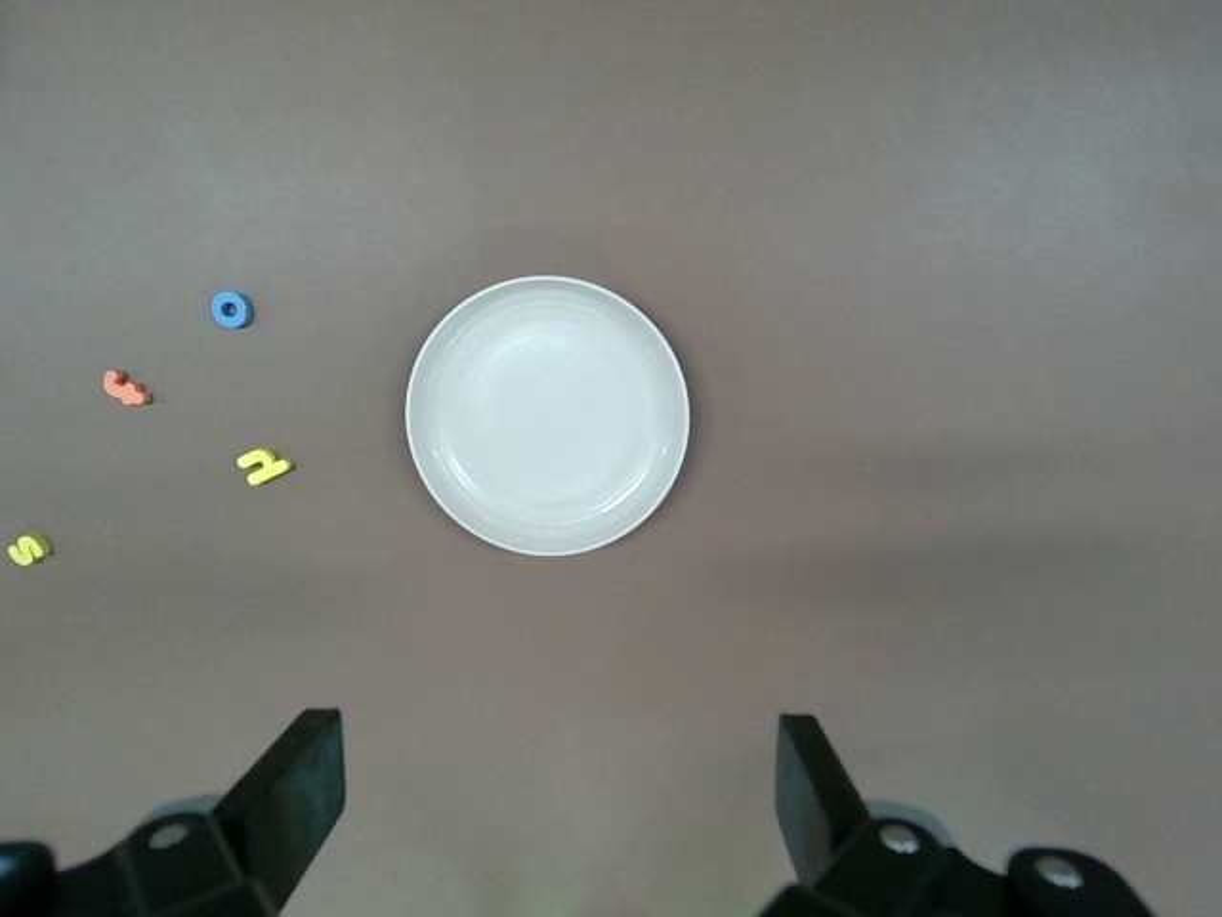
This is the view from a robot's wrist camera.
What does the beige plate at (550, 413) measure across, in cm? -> 19.9 cm
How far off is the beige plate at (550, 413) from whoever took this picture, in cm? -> 53.8 cm
